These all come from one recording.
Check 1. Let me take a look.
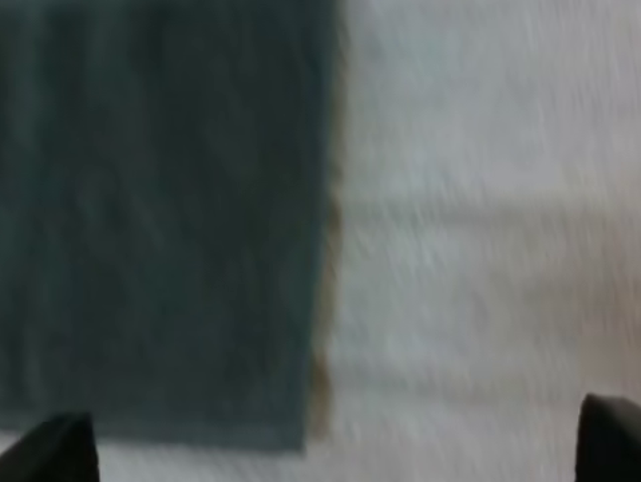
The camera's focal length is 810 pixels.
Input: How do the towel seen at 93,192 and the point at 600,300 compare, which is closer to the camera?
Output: The point at 600,300.
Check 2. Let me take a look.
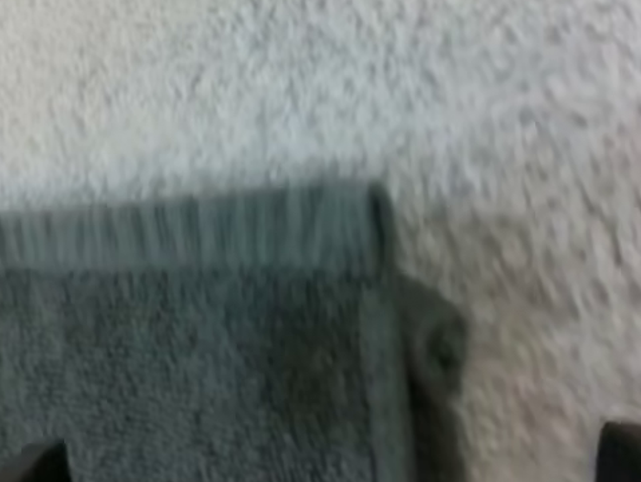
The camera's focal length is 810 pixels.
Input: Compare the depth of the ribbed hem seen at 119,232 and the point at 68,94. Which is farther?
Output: The point at 68,94.
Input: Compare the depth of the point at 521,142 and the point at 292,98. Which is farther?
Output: The point at 292,98.
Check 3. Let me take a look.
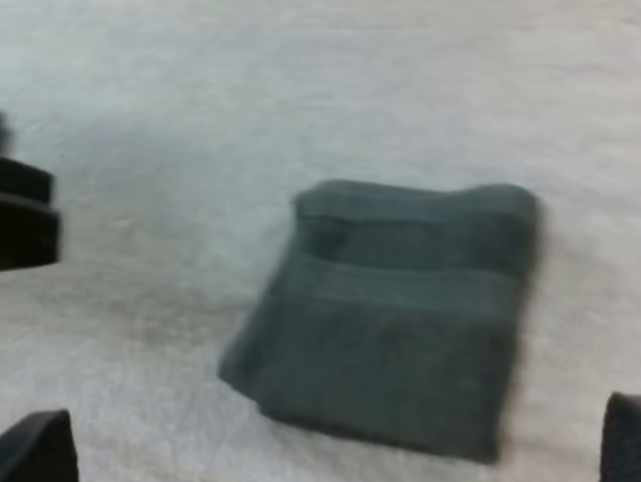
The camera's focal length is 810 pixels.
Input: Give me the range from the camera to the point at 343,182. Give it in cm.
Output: 49.8 cm.
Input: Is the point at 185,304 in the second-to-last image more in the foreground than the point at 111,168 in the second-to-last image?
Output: Yes.
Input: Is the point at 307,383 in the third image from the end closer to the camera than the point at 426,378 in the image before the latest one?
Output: No.
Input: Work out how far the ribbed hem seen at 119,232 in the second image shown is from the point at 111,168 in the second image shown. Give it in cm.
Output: 2.9 cm.
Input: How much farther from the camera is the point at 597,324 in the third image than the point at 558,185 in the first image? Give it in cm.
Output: 10.2 cm.
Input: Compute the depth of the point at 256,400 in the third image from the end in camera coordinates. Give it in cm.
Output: 33.9 cm.
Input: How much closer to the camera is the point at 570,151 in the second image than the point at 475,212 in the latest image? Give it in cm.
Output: 34.4 cm.
